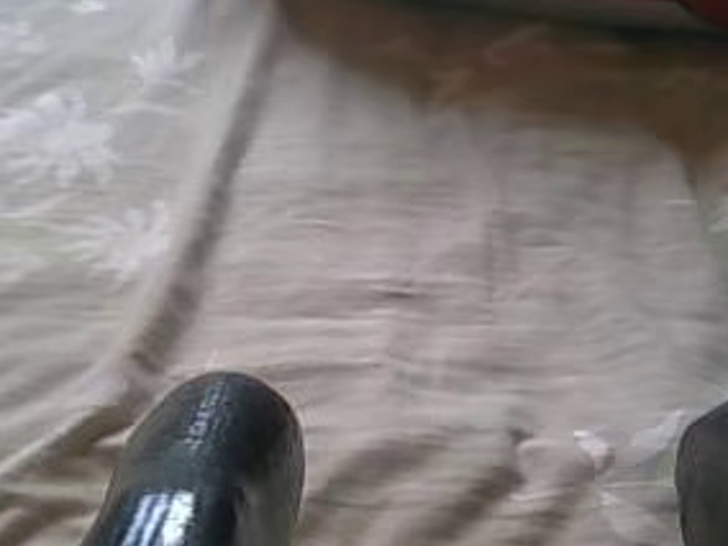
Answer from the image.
[INFO] depth reading for the spot at <244, 78>: 64.5 centimetres.
[INFO] viewer distance to the spot at <524, 298>: 50.3 centimetres.
[INFO] distance camera to the spot at <724, 3>: 69.0 centimetres.
[INFO] the spot at <11, 347> depth (from camera): 44.9 centimetres.
